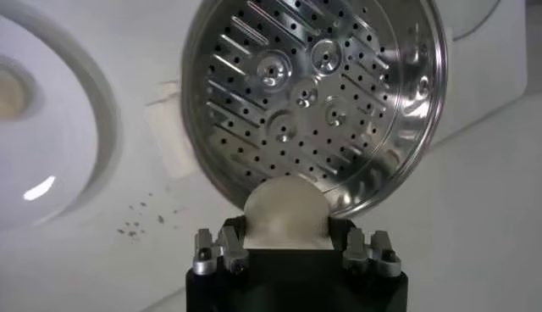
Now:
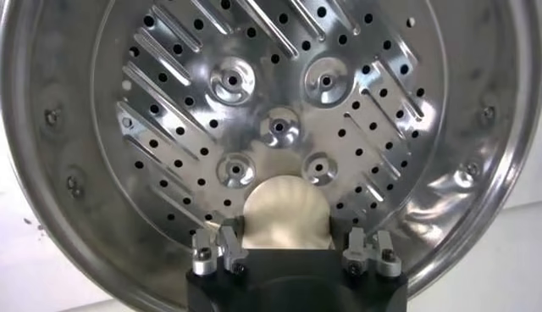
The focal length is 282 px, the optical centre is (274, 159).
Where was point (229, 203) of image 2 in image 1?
[283, 153]
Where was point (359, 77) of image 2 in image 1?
[344, 49]
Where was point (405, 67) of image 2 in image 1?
[369, 36]
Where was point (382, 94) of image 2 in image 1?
[360, 56]
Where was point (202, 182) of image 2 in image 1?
[264, 143]
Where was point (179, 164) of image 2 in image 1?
[248, 133]
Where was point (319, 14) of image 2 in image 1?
[313, 19]
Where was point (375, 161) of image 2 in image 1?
[367, 100]
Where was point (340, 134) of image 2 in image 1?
[342, 88]
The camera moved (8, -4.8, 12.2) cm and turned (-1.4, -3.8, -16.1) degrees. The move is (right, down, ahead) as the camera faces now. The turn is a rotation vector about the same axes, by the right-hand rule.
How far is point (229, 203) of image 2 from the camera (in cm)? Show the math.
In image 1: (283, 153)
Lens distortion: small
With the camera's turn undone = (283, 153) rotated by (1.4, 3.8, 16.1) degrees = (304, 152)
Disparity in x = 304 - 229 = 75 px
Pixels from centre = 304 - 274 = 30 px
Depth = (focal length × move right - pixels from centre × move ahead) / disparity = (282 × 8 - 30 × 12.2) / 75 = (2256 - 366) / 75 = 1890 / 75 = 25.2 cm
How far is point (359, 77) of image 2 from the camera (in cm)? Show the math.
In image 1: (344, 49)
Lens distortion: small
With the camera's turn undone = (344, 49) rotated by (1.4, 3.8, 16.1) degrees = (395, 66)
Disparity in x = 395 - 359 = 36 px
Pixels from centre = 395 - 274 = 121 px
Depth = (focal length × move right - pixels from centre × move ahead) / disparity = (282 × 8 - 121 × 12.2) / 36 = (2256 - 1476.2) / 36 = 779.8 / 36 = 21.7 cm
